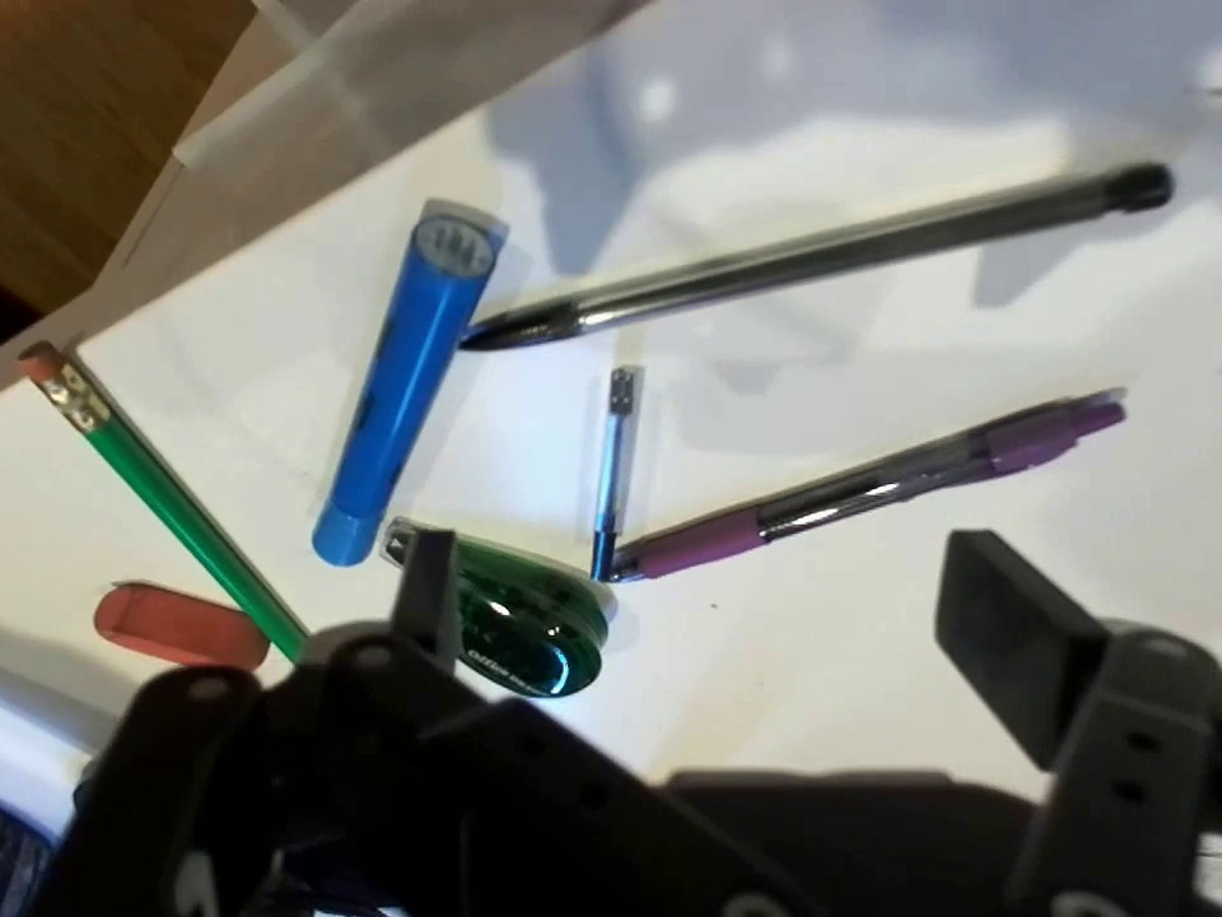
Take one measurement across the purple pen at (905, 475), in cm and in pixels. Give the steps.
True span: about 13.5 cm
Edges: (603, 567), (1125, 409)
Apparent span = sqrt((1125 - 603)^2 + (567 - 409)^2) = 545 px
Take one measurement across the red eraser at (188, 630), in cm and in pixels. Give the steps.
True span: about 5.9 cm
Edges: (98, 604), (268, 653)
Apparent span = sqrt((268 - 98)^2 + (653 - 604)^2) = 177 px
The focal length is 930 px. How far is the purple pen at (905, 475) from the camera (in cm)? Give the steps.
Depth = focal length * true span / apparent span = 930 * 13.5 / 545 = 23.0 cm
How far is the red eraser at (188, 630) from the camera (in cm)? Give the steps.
Depth = focal length * true span / apparent span = 930 * 5.9 / 177 = 31.0 cm
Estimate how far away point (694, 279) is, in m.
0.193
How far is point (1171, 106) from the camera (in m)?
0.160
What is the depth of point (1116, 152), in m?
0.167
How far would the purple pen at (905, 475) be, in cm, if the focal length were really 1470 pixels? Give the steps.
Depth = focal length * true span / apparent span = 1470 * 13.5 / 545 = 36.4 cm
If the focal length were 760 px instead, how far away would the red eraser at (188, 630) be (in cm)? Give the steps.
Depth = focal length * true span / apparent span = 760 * 5.9 / 177 = 25.3 cm
